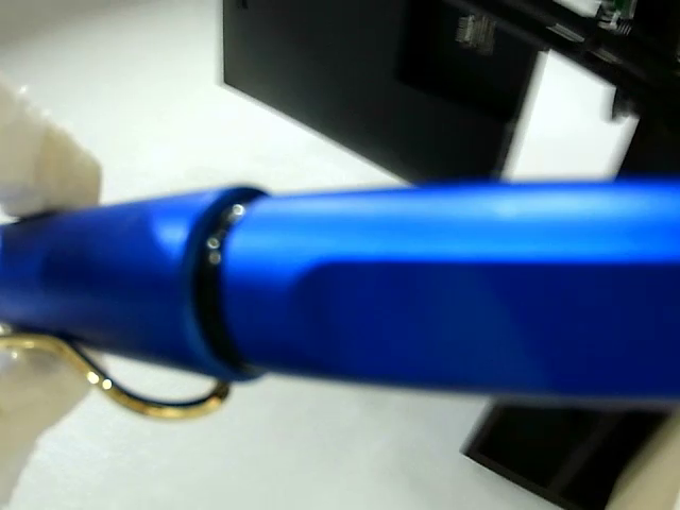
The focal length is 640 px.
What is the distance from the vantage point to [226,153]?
1.804 feet
